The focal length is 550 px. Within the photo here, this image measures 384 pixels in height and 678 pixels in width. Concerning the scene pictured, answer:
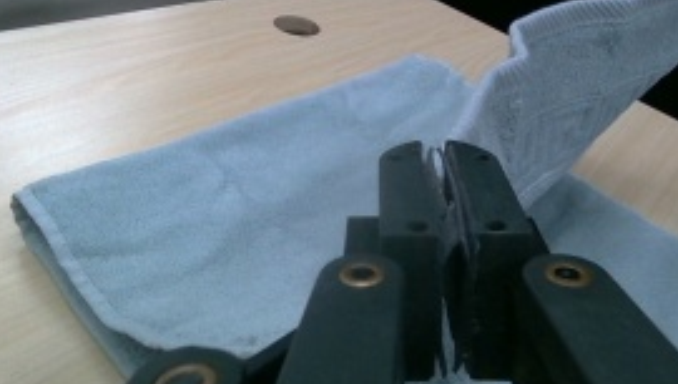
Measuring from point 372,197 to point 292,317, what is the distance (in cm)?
11.6

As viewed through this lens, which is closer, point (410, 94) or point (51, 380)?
point (51, 380)

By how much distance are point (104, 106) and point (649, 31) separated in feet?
1.18

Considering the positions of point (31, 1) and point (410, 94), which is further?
point (31, 1)

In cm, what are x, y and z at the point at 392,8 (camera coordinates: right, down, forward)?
(6.8, -23.0, 66.5)

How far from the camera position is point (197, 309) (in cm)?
28.5

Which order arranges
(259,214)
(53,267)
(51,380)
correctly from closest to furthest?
(51,380) < (53,267) < (259,214)

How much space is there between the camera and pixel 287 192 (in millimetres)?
366

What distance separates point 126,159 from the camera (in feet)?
1.17

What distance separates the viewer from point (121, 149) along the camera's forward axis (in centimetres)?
36.9

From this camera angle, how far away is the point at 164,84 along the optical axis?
438 mm

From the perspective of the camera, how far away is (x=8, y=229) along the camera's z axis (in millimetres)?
303

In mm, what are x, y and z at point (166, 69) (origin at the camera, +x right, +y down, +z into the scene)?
(-141, -102, 457)

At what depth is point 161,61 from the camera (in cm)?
46.4

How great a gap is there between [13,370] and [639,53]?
343mm

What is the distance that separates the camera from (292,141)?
0.41 meters

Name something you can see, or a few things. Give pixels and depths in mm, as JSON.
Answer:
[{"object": "towel", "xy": [264, 217], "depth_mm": 344}]

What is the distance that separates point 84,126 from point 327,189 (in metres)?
0.17
